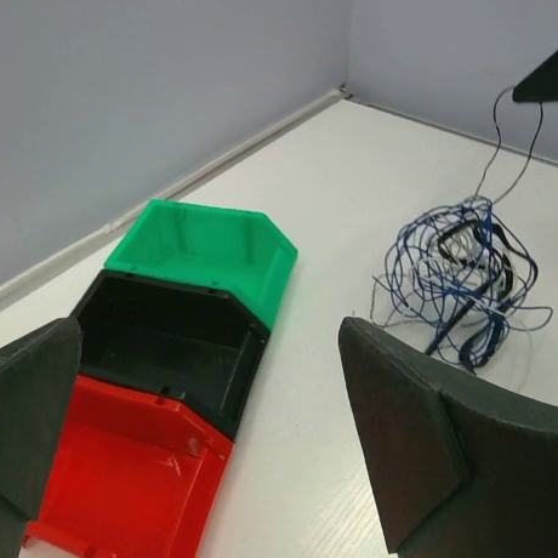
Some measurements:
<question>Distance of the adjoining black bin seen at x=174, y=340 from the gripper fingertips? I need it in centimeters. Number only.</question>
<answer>36.5</answer>
